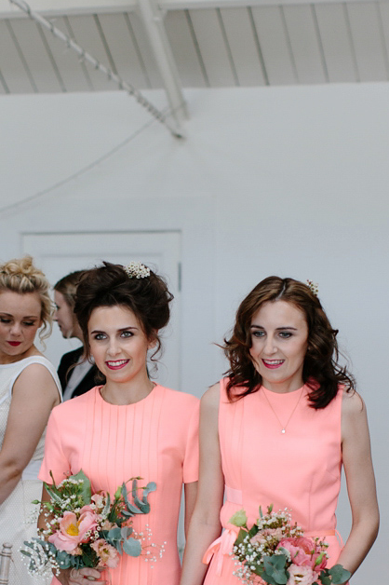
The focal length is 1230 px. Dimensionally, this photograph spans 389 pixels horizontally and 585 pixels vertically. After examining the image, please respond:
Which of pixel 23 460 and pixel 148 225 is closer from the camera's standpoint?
pixel 23 460

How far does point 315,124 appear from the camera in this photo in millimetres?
8079

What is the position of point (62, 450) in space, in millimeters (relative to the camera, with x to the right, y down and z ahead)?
(-348, 415, 3218)

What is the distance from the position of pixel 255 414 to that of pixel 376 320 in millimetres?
4956

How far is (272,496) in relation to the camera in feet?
9.94

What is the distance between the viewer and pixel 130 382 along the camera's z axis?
3223mm

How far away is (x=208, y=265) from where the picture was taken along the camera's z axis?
8158 millimetres

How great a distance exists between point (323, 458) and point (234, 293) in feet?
16.9

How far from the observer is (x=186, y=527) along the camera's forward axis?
3.15m

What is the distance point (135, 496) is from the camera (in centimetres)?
304

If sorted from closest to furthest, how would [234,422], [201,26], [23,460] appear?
[234,422] → [23,460] → [201,26]

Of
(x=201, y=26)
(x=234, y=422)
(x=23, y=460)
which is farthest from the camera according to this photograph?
(x=201, y=26)

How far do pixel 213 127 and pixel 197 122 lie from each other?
0.36 ft

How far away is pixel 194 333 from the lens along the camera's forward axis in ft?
26.8

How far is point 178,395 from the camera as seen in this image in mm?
3212

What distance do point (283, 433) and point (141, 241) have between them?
529 centimetres

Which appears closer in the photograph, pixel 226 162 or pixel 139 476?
pixel 139 476

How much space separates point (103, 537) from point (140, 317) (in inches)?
23.0

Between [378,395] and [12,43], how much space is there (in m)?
3.30

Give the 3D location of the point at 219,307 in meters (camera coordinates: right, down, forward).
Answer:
(0.16, 0.10, 8.16)

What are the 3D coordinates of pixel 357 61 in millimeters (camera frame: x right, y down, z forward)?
(1016, -1425, 7982)

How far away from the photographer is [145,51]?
8.14 meters
